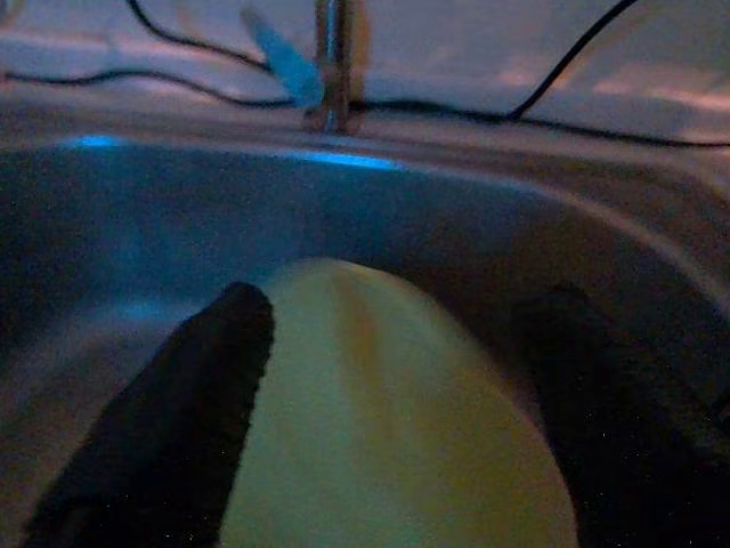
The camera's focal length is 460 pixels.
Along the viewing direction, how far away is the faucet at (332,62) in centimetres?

The depth is 32.4 centimetres.

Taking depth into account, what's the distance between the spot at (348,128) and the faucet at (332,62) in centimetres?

About 4.8 centimetres apart.

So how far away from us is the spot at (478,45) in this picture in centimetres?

34.1 centimetres.

